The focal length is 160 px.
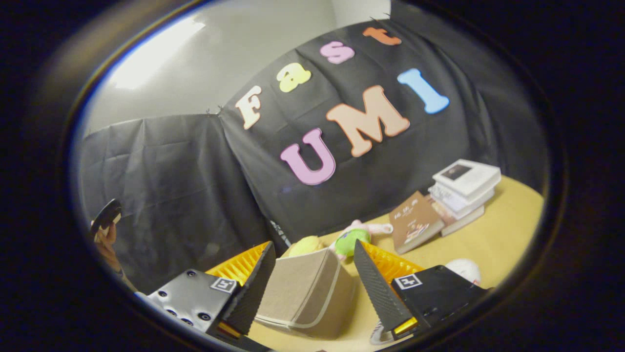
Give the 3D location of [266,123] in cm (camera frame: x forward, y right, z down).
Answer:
(102.1, -35.0, -47.3)

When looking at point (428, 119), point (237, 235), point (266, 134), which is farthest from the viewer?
point (266, 134)

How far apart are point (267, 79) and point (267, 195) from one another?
1020 millimetres

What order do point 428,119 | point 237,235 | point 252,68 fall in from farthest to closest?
point 252,68 → point 237,235 → point 428,119

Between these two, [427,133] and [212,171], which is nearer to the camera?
[427,133]

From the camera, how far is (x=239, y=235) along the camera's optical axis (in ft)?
2.789

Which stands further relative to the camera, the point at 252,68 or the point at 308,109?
the point at 252,68

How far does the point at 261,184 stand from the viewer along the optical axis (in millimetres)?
1141

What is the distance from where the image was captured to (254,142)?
1113mm

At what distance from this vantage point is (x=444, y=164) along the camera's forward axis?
2.133 ft

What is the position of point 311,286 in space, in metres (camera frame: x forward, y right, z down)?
(0.249, -0.010, 0.233)

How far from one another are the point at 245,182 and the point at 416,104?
49.47 inches

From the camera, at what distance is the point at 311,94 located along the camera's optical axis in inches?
33.12

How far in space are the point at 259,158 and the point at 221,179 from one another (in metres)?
0.332

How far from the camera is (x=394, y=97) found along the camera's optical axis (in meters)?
0.666

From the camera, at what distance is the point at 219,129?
1.136m

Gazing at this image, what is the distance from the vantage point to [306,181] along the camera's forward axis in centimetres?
101.3

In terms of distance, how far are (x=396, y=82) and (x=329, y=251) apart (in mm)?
954

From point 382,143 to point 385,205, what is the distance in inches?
15.60

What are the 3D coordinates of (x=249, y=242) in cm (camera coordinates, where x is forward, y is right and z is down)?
(87.9, -42.0, 43.2)

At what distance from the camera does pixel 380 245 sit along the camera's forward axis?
20.11 inches

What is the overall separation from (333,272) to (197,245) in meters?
0.737

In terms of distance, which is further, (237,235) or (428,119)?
(237,235)
